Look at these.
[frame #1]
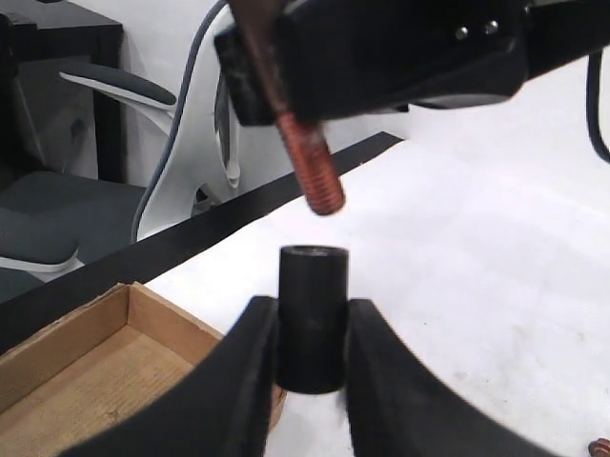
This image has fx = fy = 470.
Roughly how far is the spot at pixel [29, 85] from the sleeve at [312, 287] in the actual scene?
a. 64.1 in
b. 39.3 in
a. 64.1 in
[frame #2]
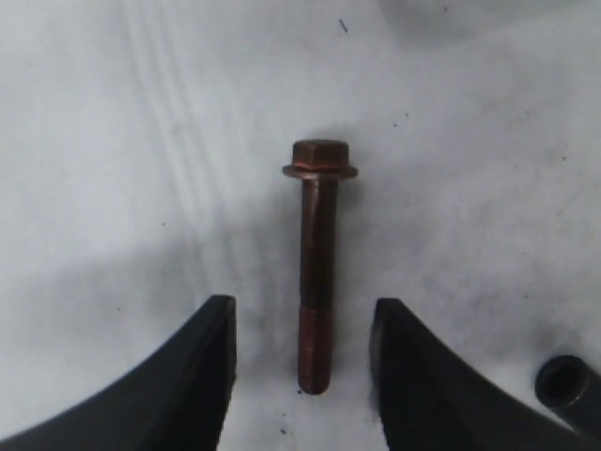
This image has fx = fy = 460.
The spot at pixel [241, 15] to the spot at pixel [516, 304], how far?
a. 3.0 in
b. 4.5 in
b. 4.5 in
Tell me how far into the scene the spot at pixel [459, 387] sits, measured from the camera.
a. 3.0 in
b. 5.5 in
a. 3.0 in
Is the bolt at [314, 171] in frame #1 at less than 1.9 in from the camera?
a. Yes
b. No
b. No
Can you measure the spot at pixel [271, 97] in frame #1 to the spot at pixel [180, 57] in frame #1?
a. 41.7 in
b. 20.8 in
a. 41.7 in
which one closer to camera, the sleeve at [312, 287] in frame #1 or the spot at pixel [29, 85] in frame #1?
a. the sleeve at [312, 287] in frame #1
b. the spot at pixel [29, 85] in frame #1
a. the sleeve at [312, 287] in frame #1
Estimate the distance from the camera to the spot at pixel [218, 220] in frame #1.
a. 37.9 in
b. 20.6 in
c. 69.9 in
b. 20.6 in
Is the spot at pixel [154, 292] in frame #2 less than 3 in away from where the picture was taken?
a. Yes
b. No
b. No
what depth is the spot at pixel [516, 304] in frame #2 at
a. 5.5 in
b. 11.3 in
a. 5.5 in
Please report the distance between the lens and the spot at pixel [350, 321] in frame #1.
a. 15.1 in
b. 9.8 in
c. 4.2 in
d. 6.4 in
c. 4.2 in
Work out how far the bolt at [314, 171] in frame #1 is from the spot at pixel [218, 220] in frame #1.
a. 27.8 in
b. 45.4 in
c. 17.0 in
c. 17.0 in
